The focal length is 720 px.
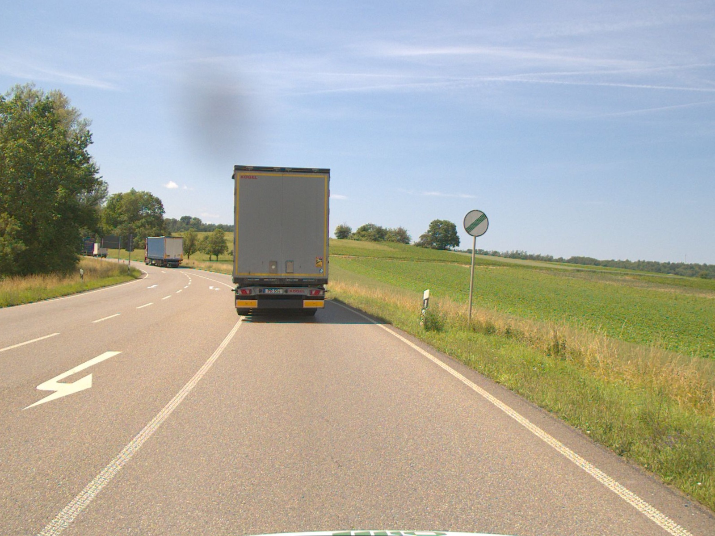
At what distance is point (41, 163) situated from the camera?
5177cm

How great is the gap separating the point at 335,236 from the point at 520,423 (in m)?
12.2

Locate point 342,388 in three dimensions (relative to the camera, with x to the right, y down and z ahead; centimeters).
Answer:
(-18, 145, 913)

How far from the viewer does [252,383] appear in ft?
30.3

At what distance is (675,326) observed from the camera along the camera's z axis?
4494 cm

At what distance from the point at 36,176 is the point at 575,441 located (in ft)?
187

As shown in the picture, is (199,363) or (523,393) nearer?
(523,393)

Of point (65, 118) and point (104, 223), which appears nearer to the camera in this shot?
point (104, 223)

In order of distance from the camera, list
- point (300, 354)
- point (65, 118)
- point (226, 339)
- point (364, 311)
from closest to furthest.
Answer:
point (300, 354) < point (226, 339) < point (364, 311) < point (65, 118)

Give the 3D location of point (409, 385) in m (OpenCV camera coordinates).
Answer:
(0.68, 1.46, 9.46)

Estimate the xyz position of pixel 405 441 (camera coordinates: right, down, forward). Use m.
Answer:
(0.42, 1.46, 6.42)

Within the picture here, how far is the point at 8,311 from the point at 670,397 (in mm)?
19297

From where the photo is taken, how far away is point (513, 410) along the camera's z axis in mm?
7881

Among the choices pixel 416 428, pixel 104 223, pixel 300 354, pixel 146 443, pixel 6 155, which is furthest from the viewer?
pixel 104 223

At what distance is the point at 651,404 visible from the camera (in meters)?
7.75

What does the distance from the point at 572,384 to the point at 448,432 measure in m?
3.20

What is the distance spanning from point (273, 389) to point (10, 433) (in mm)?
3248

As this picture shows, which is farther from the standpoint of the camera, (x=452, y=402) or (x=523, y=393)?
(x=523, y=393)

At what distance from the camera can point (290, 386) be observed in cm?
925

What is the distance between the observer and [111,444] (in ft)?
20.2

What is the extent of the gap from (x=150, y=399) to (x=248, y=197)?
428 inches

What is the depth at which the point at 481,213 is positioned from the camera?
16.8 meters

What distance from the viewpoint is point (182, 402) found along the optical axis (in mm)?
8071
